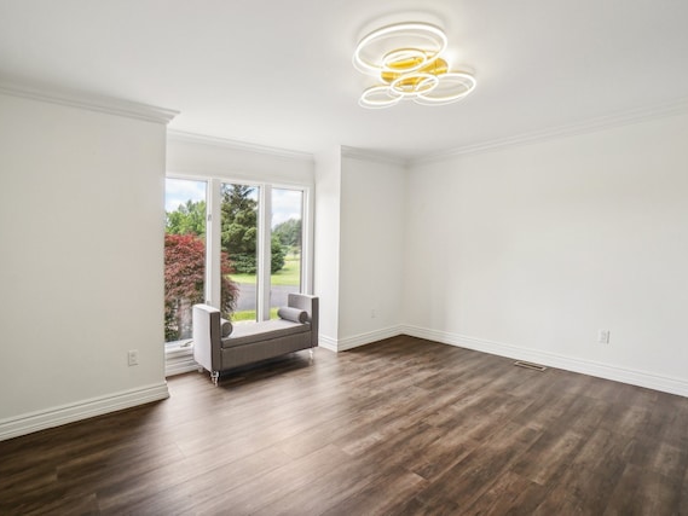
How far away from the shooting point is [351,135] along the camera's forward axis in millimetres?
4145

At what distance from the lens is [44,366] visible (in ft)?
8.87

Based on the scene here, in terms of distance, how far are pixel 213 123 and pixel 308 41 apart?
5.93ft

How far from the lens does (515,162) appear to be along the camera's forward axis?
439 centimetres

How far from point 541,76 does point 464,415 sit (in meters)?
2.59

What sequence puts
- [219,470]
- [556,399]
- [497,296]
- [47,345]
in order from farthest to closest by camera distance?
[497,296] → [556,399] → [47,345] → [219,470]

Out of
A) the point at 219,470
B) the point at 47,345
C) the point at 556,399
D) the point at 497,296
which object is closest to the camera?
the point at 219,470

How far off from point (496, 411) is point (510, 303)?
1.74 meters

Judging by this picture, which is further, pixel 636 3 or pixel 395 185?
pixel 395 185

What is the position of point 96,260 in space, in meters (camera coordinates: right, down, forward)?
(-1.96, 0.02, 2.90)

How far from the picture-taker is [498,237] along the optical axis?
4.58m

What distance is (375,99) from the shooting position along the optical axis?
311cm

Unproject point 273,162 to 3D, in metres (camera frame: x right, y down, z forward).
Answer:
(-0.88, -1.19, 4.65)

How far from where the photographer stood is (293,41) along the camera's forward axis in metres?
2.17

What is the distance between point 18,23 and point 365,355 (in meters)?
4.06

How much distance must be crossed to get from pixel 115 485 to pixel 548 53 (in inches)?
142

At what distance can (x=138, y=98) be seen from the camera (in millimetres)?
2927

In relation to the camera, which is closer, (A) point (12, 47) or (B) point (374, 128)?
(A) point (12, 47)

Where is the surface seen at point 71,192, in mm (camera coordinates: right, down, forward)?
(-2076, -498, 2787)

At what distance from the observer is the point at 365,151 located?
483cm

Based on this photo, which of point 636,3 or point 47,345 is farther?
point 47,345

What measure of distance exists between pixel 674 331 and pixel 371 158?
11.8 feet

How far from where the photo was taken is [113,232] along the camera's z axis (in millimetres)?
2973
